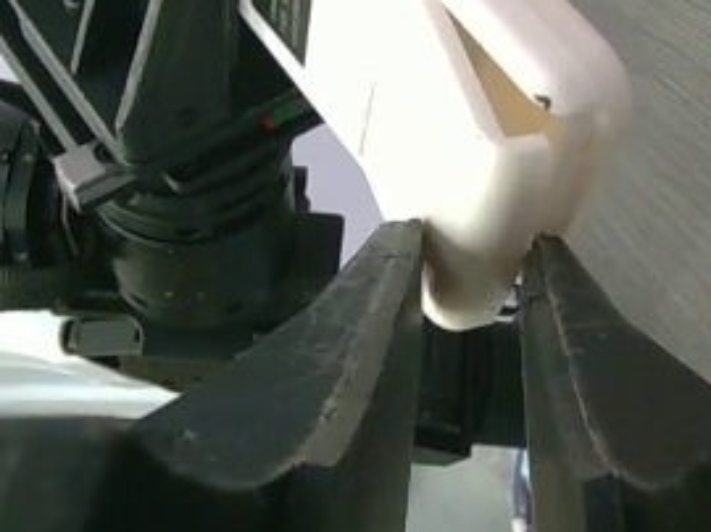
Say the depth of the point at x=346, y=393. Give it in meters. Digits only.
0.088
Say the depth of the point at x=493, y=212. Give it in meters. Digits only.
0.133
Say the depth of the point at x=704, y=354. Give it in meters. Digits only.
0.442
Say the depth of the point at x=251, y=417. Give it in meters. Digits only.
0.082
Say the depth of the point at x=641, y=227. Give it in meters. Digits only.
0.510
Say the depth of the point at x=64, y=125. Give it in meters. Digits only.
0.221
